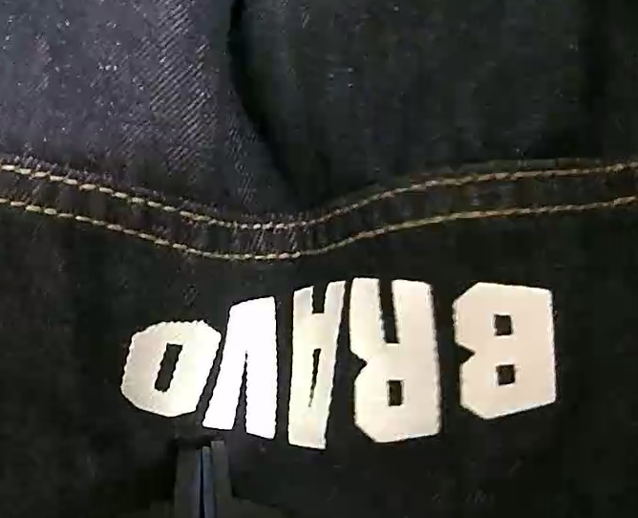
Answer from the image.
Check which of the surface at (82, 31) and the surface at (611, 376) is farther from the camera. surface at (82, 31)
What's the camera depth reading for the surface at (254, 310) in mm? 136
If I drew a straight line from the surface at (499, 478) to the surface at (555, 215), how long would it be in mm? 55
Which is closer to where the photo was taken from, the surface at (499, 478) or the surface at (184, 11)? surface at (499, 478)
How far does the camera sit from the surface at (555, 215) in mm? 117
Tell me the distance from the viewpoint to the surface at (92, 212). Measure in mm. 124
